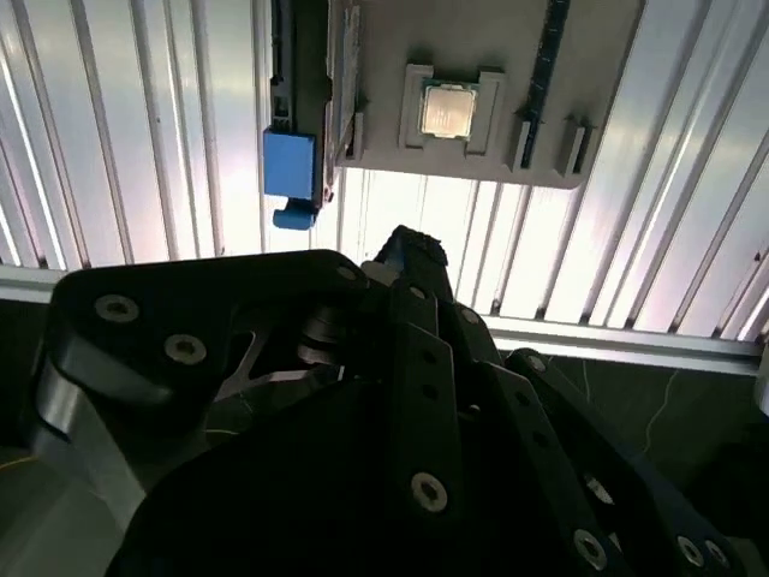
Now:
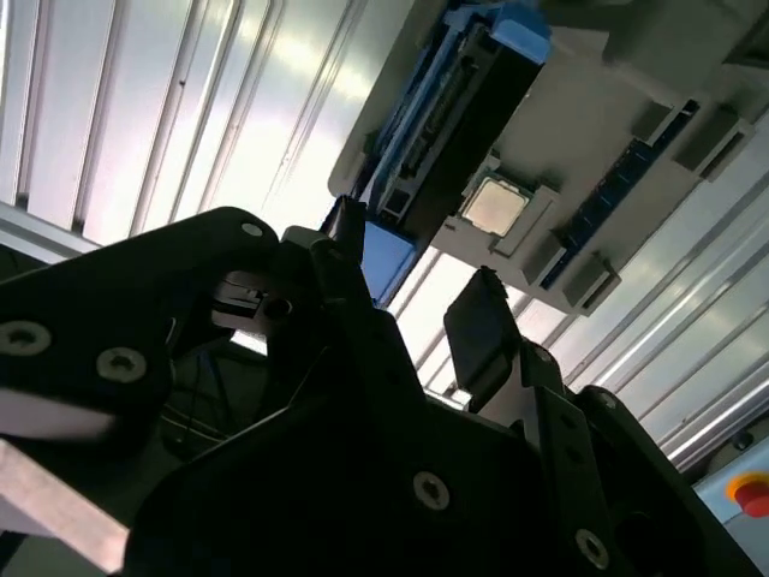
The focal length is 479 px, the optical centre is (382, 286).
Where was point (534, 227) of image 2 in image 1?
[494, 116]
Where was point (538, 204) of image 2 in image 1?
[487, 92]
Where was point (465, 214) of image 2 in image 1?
[424, 129]
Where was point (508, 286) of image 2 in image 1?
[503, 185]
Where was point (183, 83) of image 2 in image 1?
[159, 120]
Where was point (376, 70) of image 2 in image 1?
hidden
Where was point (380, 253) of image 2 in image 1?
[287, 156]
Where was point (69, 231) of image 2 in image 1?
hidden
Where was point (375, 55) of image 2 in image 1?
hidden
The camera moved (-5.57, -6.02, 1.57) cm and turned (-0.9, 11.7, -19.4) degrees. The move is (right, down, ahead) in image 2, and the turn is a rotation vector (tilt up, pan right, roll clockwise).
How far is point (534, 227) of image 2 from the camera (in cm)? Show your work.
Match in image 1: (494, 116)
Lens distortion: small
With the camera's turn undone = (494, 116) rotated by (0.9, -11.7, 19.4) degrees = (446, 143)
Parallax in x = 446 - 534 = -88 px
Pixels from centre = 446 - 382 = 64 px
Depth = (focal length * move right - pixels from centre * move ahead) / parallax = (479 * (-5.57) - 64 * 1.57) / (-88) = (-2668.03 - 100.48) / (-88) = -2768.51 / (-88) = 31.5 cm
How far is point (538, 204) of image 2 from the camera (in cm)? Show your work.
Match in image 1: (487, 92)
Lens distortion: small
With the camera's turn undone = (487, 92) rotated by (0.9, -11.7, 19.4) degrees = (447, 119)
Parallax in x = 447 - 538 = -91 px
Pixels from centre = 447 - 382 = 65 px
Depth = (focal length * move right - pixels from centre * move ahead) / parallax = (479 * (-5.57) - 65 * 1.57) / (-91) = (-2668.03 - 102.05) / (-91) = -2770.08 / (-91) = 30.4 cm
